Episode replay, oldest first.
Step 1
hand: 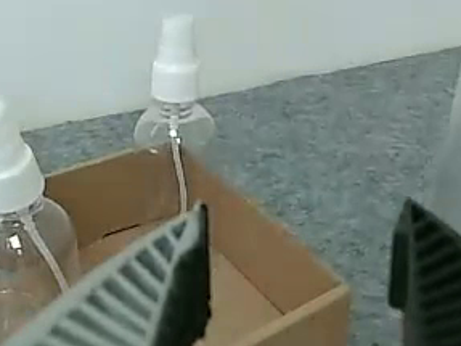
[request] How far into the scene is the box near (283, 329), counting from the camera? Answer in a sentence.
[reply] The depth is 35.2 centimetres.
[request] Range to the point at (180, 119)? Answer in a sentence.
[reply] Its depth is about 44.5 centimetres.
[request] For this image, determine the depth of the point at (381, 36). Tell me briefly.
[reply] Estimated at 74.3 centimetres.
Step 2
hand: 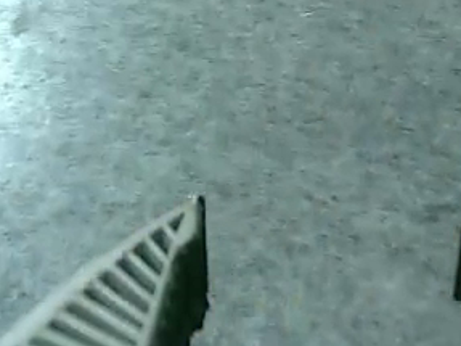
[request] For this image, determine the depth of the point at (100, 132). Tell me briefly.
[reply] Approximately 30.7 centimetres.
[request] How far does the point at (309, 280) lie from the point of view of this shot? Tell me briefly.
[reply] Close to 26.6 centimetres.
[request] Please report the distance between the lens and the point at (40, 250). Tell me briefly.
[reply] About 26.8 centimetres.
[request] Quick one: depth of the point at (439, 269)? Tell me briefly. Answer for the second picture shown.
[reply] 27.0 centimetres from the camera.
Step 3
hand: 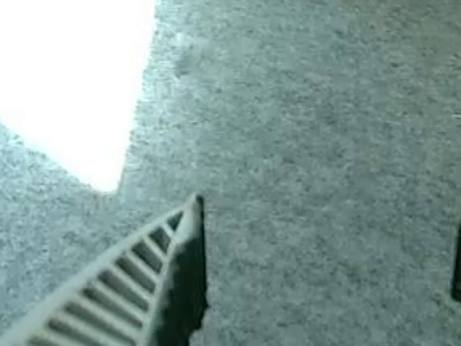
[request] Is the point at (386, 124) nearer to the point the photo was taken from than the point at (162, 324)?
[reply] No.
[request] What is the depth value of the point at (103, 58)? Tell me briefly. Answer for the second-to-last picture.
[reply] Around 33.4 centimetres.
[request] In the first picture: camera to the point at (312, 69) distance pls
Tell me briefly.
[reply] Roughly 72.6 centimetres from the viewpoint.
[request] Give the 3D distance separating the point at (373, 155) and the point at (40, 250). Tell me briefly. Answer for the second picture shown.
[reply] Estimated: 13.7 centimetres.
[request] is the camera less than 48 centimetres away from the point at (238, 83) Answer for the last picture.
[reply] Yes.
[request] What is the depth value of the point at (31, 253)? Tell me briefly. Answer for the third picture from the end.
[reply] Looks like 35.5 centimetres.
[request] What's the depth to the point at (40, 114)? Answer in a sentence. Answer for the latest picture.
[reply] Its depth is about 32.9 centimetres.
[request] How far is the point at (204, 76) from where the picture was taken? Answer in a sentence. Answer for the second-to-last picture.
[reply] Its depth is about 33.0 centimetres.
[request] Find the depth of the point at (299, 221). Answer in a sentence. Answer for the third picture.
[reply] The depth is 31.1 centimetres.
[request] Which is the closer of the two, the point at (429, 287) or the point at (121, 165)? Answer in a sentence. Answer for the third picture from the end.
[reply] The nearer one is the point at (429, 287).
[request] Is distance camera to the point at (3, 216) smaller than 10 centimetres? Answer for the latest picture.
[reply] No.
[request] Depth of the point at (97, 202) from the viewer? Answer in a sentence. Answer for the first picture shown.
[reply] Its depth is about 47.5 centimetres.
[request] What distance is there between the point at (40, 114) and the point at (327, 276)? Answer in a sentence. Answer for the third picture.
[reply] That's roughly 14.4 centimetres.
